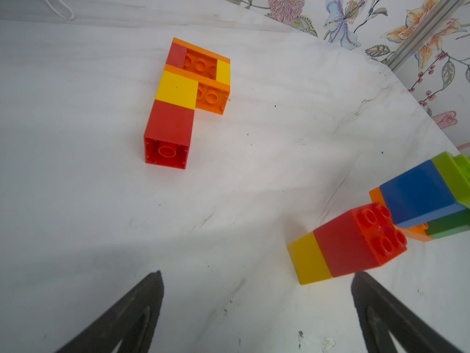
### If the yellow brick seen at x=312, y=271 and the blue brick seen at x=420, y=200 exchange spots in this image, where does the yellow brick seen at x=312, y=271 sit relative to the blue brick seen at x=420, y=200, right or left? Return JSON.
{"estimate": "right"}

### If you trim the photo inward from its left edge, which gets cut off first, the yellow brick seen at x=312, y=271 or the blue brick seen at x=420, y=200? Return JSON.
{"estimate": "the yellow brick"}

### Suppose the arm on whichever side of the frame is closer handles the red lego brick seen at x=359, y=239. Is that the left-side arm? Return JSON.
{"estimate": "no"}

